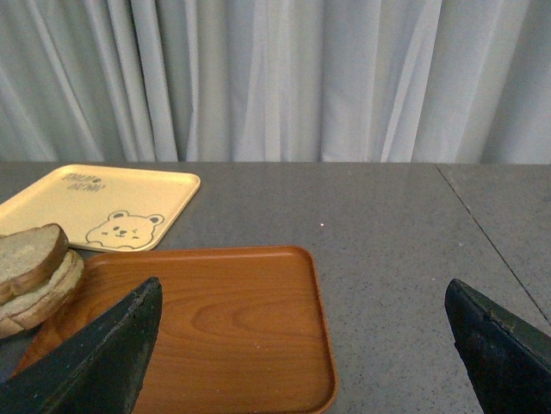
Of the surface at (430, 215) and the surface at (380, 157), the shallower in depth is the surface at (430, 215).
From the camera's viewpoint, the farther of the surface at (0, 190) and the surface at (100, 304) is the surface at (0, 190).
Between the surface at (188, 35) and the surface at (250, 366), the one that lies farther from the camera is the surface at (188, 35).
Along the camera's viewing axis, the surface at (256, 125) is 664 mm out.
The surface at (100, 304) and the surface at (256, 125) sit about 416 mm from each other.
